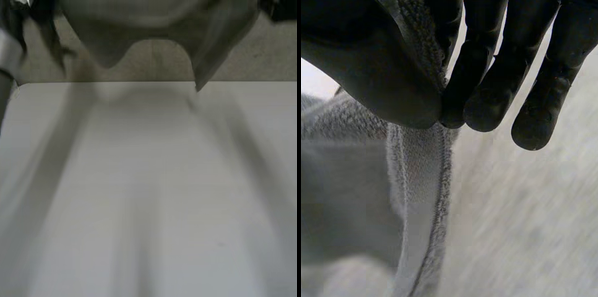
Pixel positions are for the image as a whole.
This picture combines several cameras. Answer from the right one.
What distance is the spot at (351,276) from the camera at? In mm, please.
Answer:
From the lens, the spot at (351,276) is about 636 millimetres away.
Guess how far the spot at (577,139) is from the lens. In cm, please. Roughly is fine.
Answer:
Relative to the camera, the spot at (577,139) sits at a depth of 57 centimetres.
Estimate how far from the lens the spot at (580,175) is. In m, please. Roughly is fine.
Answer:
The spot at (580,175) has a depth from the camera of 0.54 metres.
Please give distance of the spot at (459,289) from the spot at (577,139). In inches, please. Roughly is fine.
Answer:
Between the spot at (459,289) and the spot at (577,139), the distance is 16 inches.
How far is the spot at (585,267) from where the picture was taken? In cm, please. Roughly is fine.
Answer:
The estimated depth of the spot at (585,267) from the camera is 48 centimetres.
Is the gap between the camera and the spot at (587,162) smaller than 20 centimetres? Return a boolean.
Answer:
false
